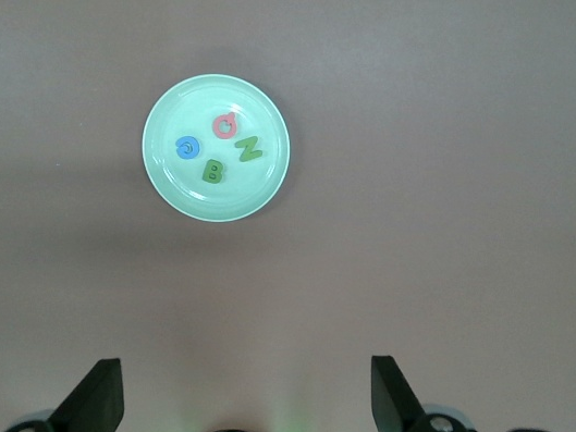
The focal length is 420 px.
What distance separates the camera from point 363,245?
2.073 feet

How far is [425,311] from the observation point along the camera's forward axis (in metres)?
0.664

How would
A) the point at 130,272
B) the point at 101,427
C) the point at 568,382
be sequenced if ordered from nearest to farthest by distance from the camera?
the point at 101,427 → the point at 130,272 → the point at 568,382

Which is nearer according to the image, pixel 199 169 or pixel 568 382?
pixel 199 169

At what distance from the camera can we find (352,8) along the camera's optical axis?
54.9 centimetres

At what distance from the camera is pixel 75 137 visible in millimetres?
575

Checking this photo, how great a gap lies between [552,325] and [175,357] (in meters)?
0.601

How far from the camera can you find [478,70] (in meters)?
0.574

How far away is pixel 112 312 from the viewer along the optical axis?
0.645m

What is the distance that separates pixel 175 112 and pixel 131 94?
0.066 meters

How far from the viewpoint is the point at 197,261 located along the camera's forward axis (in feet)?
2.063

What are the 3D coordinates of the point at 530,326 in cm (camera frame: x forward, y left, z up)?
(67.7, -38.5, -17.6)

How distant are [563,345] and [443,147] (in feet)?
1.274

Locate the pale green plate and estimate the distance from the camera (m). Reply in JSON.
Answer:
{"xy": [180, 187], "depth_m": 0.591}

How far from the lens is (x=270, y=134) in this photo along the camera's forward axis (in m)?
0.581

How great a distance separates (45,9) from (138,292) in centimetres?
41.1

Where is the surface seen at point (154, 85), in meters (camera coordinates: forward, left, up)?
(0.563, 0.182, 0.177)
